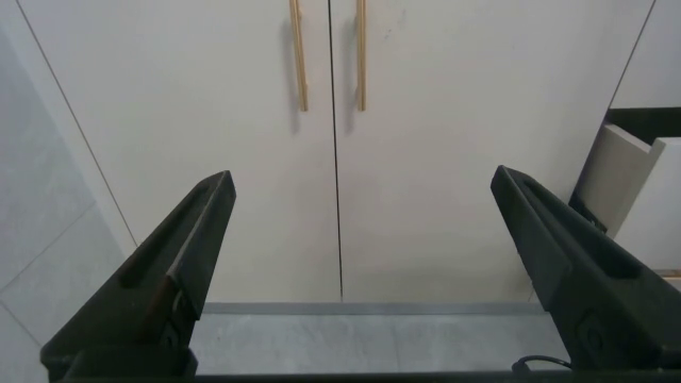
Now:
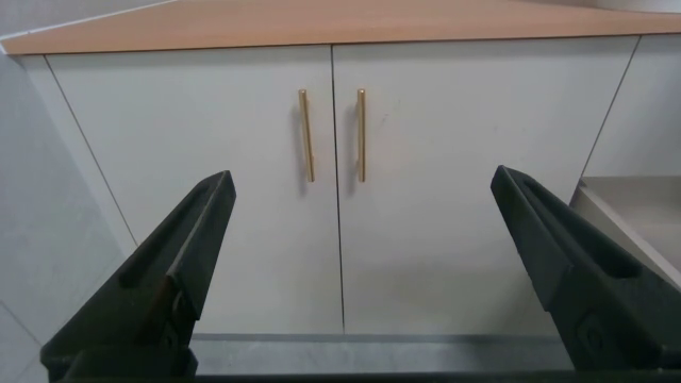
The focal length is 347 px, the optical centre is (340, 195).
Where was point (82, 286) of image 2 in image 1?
[49, 234]
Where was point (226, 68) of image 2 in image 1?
out of view
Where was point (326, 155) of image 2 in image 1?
[321, 82]
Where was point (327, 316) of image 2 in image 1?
[323, 281]
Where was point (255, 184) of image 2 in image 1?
[243, 119]
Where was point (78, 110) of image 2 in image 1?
[40, 25]
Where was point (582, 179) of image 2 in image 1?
[609, 114]
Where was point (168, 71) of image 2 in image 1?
out of view
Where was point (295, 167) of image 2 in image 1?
[286, 98]
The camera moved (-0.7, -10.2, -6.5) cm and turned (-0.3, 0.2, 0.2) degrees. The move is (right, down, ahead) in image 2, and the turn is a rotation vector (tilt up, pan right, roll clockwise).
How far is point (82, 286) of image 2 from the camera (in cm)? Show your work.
Match in image 1: (49, 234)
Lens distortion: small
With the camera's turn undone = (49, 234) rotated by (0.3, -0.2, -0.2) degrees = (47, 233)
Shift in y = 233 - 286 = -53 px
Pixels from centre = 233 - 195 = 38 px
Depth = (focal length * move down - pixels from centre * move ahead) / shift = (347 * (-10.2) - 38 * (-6.5)) / (-53) = (-3539.4 - (-247)) / (-53) = -3292.4 / (-53) = 62.1 cm
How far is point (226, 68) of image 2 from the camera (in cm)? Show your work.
Match in image 1: out of view, so can't triangulate
Depth by eye ≈ 49.1 cm
